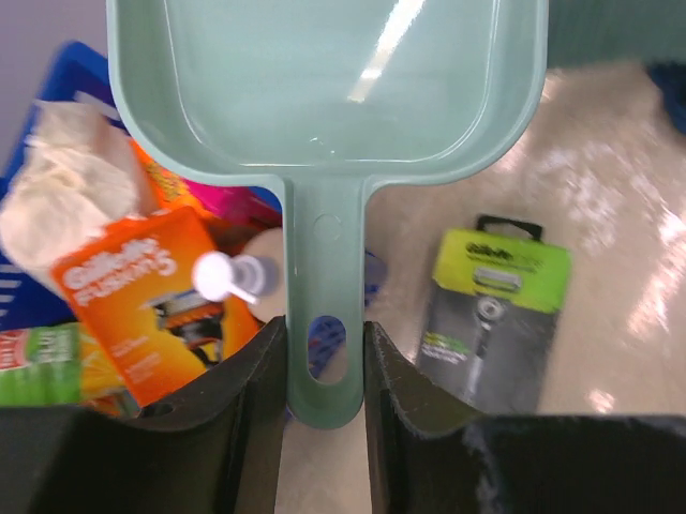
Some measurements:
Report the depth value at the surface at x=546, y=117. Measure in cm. 36.4
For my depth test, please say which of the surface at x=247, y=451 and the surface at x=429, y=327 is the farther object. surface at x=429, y=327
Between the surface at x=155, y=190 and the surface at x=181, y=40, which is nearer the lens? surface at x=181, y=40
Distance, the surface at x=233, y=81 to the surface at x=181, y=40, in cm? 2.1
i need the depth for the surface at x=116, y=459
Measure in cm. 4.1
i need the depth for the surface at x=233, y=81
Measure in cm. 14.6
